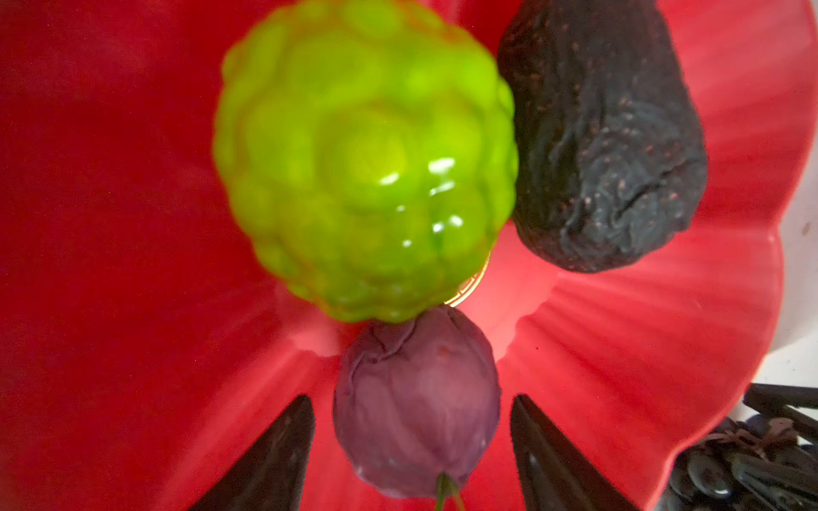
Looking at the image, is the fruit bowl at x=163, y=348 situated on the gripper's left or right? I'm going with left.
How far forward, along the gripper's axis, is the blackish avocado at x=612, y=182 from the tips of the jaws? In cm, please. Approx. 1.5 centimeters.
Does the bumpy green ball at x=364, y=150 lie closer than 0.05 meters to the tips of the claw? no
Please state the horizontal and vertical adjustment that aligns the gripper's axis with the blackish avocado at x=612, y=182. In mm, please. It's 55 millimeters right and 69 millimeters up in the gripper's frame.
